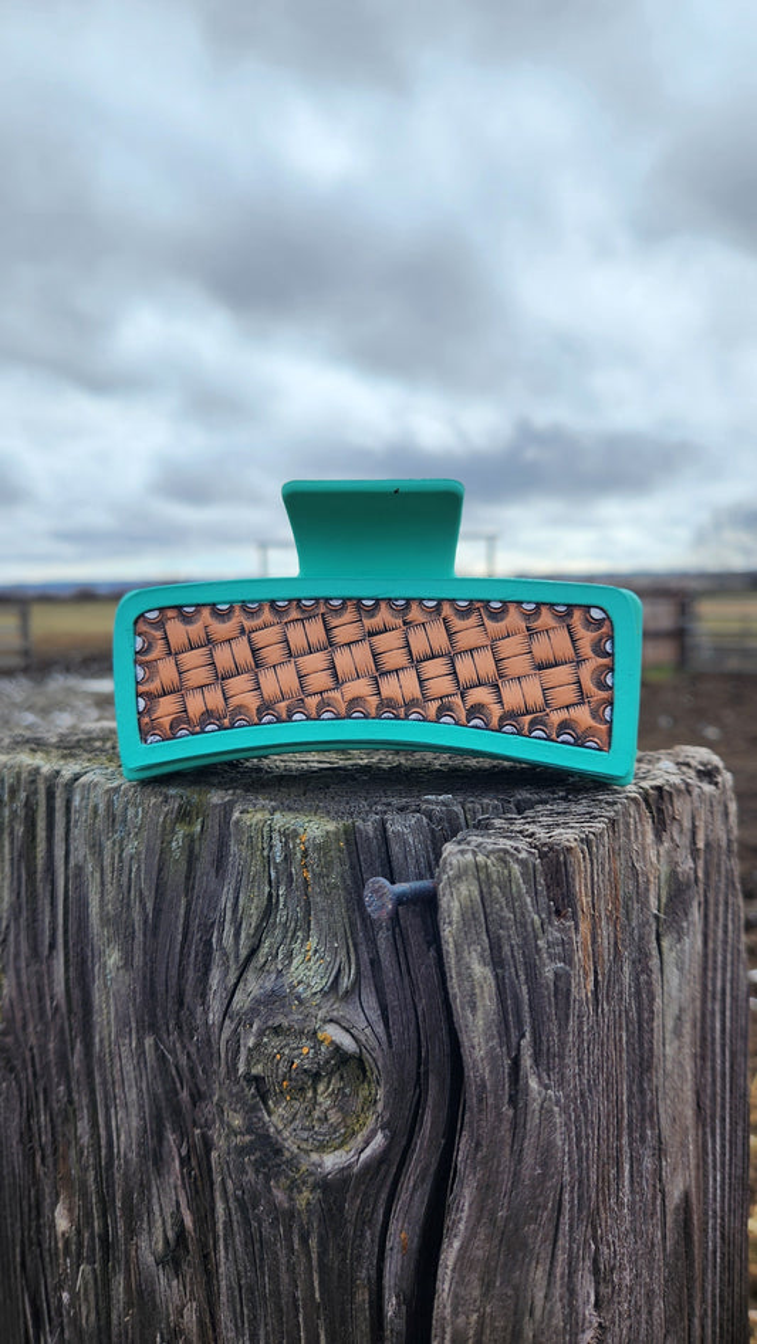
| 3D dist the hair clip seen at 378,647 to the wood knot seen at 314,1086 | 0.105m |
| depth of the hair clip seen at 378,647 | 0.287m |
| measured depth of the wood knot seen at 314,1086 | 0.256m |
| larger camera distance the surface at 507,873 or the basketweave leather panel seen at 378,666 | the basketweave leather panel seen at 378,666 |
